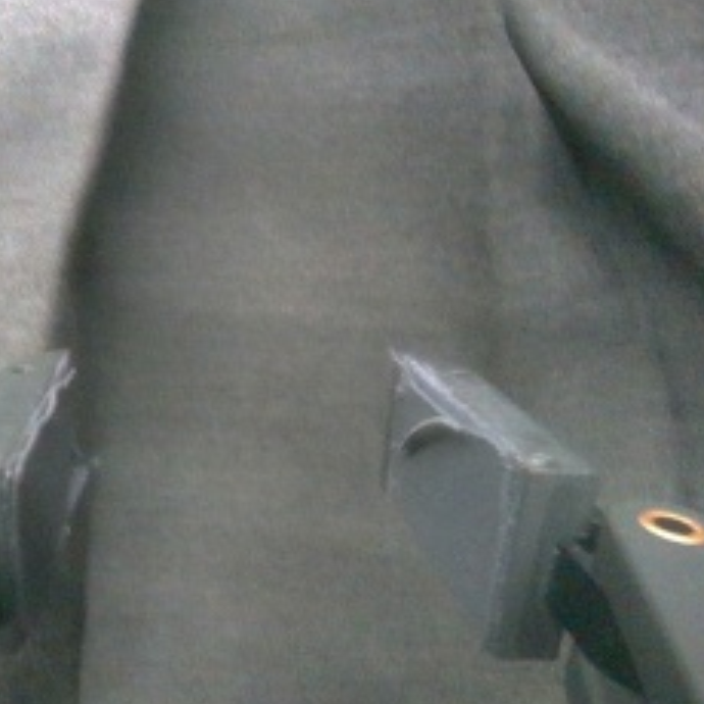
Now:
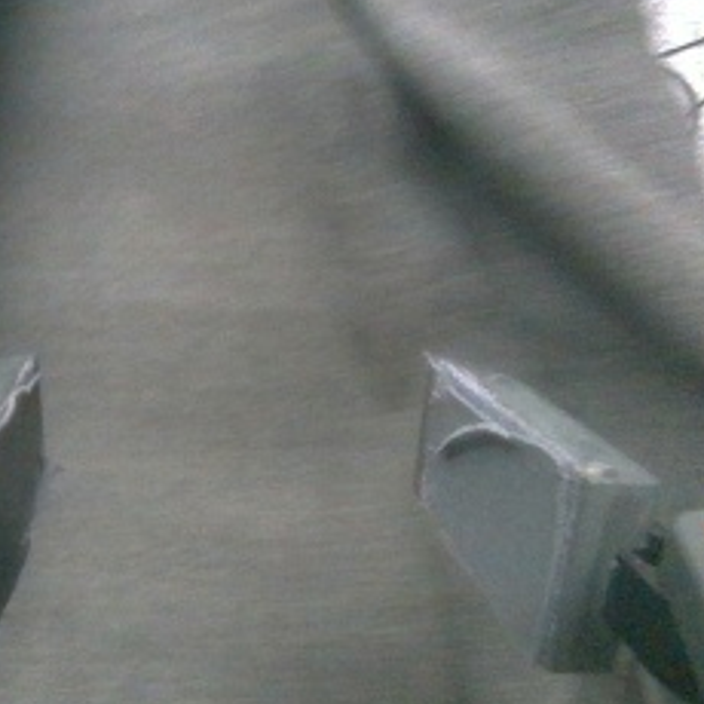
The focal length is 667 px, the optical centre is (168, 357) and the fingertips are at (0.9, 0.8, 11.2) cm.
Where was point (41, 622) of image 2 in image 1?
[158, 627]
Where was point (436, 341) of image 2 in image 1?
[565, 364]
